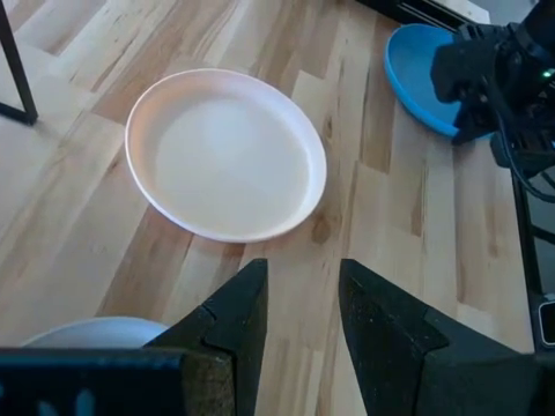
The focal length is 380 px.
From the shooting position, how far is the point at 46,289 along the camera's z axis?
0.258 meters

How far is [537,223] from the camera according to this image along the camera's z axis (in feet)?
1.553

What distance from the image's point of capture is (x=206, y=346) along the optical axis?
0.058 meters

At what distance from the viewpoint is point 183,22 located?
42.5 centimetres

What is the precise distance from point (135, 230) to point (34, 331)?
0.097 metres

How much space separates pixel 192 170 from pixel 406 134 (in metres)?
0.275

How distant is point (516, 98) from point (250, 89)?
0.857ft

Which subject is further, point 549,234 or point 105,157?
point 549,234

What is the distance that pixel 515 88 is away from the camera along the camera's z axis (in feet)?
1.155

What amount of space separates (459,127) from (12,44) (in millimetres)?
442

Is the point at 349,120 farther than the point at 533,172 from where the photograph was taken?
Yes

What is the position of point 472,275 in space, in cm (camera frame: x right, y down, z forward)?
(20.7, 7.2, 39.7)

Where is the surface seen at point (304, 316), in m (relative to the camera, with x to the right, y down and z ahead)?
(0.023, 0.091, 0.314)

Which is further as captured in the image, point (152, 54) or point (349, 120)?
point (349, 120)

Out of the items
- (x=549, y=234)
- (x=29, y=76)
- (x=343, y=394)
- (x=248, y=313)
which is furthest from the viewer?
(x=549, y=234)

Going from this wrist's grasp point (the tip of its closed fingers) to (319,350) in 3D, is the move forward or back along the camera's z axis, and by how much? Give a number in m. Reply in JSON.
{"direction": "forward", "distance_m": 0.195}

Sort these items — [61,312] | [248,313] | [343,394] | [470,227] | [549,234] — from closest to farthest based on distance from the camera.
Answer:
[248,313], [61,312], [343,394], [470,227], [549,234]

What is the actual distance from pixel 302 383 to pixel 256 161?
0.203 meters

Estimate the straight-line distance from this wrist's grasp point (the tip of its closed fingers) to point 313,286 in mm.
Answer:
226

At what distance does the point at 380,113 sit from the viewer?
46.8 cm

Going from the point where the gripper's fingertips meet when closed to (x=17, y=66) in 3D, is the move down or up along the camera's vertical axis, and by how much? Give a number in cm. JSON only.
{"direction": "up", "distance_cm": 11.9}

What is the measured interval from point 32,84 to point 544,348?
544mm

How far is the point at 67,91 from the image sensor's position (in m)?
0.334

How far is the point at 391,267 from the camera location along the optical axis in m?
0.367

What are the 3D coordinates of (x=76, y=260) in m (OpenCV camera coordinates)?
(-0.148, 0.039, 0.273)

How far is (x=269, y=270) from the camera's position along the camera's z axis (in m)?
0.322

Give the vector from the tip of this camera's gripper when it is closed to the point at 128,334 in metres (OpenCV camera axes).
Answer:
(-0.111, 0.067, 0.144)
